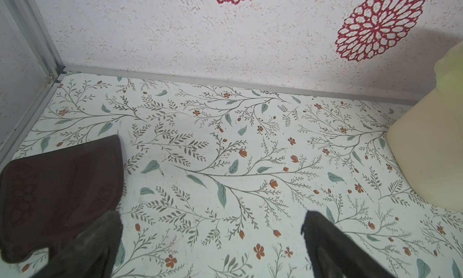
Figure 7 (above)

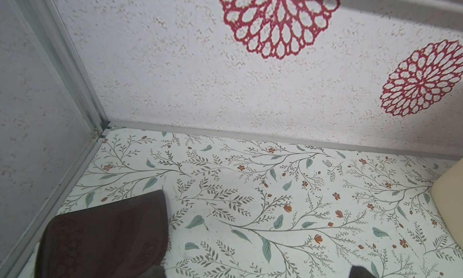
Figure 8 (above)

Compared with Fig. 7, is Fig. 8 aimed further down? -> no
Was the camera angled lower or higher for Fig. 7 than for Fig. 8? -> lower
